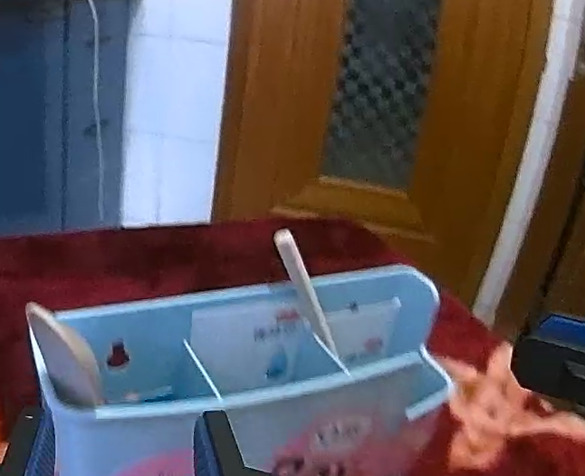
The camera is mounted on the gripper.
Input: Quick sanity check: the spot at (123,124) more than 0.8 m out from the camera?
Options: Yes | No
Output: Yes
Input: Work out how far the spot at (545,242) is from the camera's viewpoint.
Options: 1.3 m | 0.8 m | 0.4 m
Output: 1.3 m
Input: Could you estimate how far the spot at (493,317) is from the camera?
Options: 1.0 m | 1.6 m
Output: 1.6 m
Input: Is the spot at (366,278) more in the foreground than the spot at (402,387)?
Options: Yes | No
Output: No
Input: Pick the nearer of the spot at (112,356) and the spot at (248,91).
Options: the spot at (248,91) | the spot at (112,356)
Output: the spot at (112,356)
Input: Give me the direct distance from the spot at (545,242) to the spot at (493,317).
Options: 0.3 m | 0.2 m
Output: 0.3 m
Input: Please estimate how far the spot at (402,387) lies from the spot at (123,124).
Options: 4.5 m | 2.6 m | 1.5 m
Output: 1.5 m
